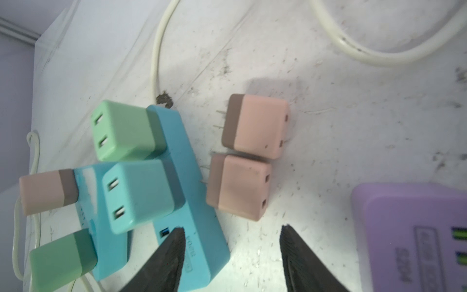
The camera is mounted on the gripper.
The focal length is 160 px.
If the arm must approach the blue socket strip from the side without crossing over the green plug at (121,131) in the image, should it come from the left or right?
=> Right
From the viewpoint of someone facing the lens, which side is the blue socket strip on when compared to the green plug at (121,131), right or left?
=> Left
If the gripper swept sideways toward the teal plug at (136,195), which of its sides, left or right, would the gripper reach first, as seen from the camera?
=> Right
